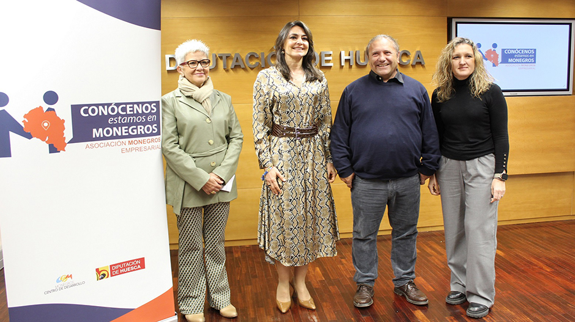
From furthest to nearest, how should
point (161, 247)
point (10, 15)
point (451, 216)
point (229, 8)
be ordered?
point (229, 8)
point (451, 216)
point (161, 247)
point (10, 15)

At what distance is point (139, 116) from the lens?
2305 mm

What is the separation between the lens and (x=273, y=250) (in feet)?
9.77

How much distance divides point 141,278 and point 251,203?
2190mm

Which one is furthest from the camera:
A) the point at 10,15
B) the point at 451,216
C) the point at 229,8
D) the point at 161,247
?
the point at 229,8

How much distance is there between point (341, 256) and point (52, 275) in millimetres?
2596

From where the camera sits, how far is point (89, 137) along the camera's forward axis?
214 cm

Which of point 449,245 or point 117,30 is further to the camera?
point 449,245

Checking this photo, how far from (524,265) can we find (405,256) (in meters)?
1.33

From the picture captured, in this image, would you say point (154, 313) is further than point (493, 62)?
No

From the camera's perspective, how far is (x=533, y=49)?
484 centimetres

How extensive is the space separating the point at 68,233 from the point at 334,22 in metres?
3.22

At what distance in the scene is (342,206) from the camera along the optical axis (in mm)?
4652

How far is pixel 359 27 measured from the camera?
4.46 meters

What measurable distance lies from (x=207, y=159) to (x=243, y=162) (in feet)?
5.50

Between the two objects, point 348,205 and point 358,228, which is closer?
point 358,228

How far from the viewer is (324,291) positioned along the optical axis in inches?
132

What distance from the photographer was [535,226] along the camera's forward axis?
489 centimetres

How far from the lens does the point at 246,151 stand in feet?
14.7

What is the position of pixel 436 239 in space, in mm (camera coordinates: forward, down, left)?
(4559, 796, -1515)

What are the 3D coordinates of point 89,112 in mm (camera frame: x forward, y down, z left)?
(2127, -229, 939)

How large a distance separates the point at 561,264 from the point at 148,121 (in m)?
3.50

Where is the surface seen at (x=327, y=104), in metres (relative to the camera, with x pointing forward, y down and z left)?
(3.00, -0.38, -0.27)
